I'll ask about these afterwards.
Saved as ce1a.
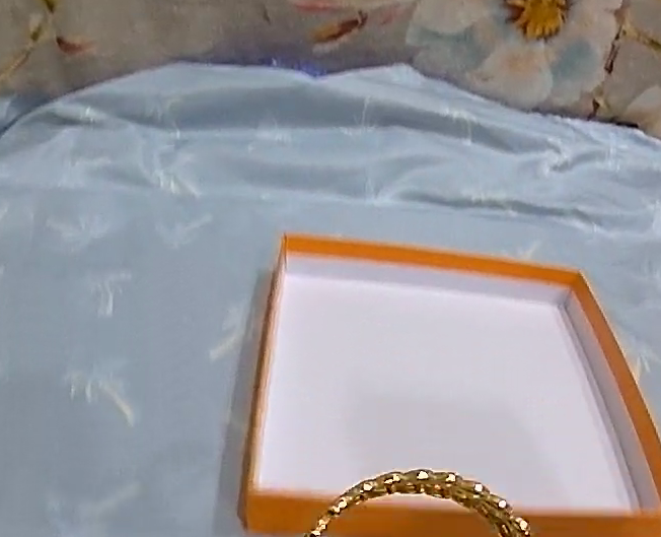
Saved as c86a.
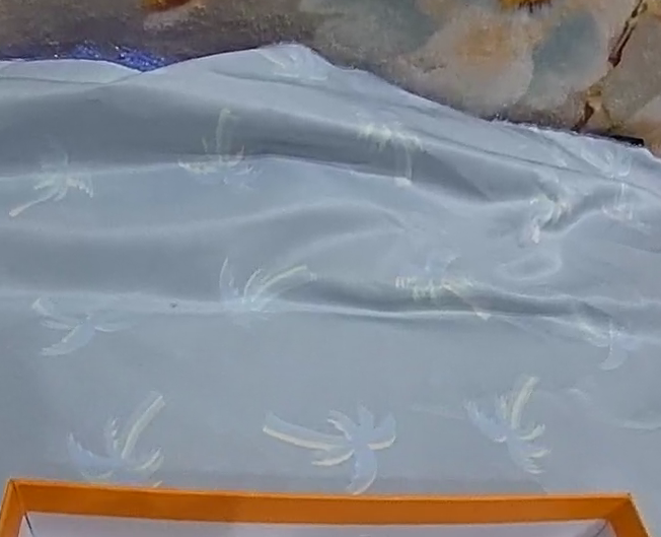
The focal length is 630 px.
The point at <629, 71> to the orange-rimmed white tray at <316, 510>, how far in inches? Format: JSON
{"value_in": 15.7}
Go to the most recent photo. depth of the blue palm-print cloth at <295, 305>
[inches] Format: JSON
{"value_in": 11.4}
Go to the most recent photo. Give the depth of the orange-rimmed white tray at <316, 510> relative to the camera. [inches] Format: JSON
{"value_in": 6.8}
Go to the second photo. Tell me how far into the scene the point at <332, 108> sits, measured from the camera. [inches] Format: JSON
{"value_in": 12.3}
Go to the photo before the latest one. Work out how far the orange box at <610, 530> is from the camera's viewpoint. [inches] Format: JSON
{"value_in": 9.6}
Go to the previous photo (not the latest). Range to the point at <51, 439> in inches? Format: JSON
{"value_in": 10.9}
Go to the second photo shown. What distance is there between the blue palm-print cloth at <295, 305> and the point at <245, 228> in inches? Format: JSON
{"value_in": 1.7}
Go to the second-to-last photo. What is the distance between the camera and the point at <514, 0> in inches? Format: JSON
{"value_in": 22.0}
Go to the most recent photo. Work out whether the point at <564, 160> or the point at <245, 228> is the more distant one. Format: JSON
{"value": "point at <564, 160>"}
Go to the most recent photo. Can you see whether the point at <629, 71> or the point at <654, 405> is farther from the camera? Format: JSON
{"value": "point at <629, 71>"}
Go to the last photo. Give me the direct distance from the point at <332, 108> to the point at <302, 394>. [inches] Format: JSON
{"value_in": 5.9}
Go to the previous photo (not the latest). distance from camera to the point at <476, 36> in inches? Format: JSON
{"value_in": 23.3}
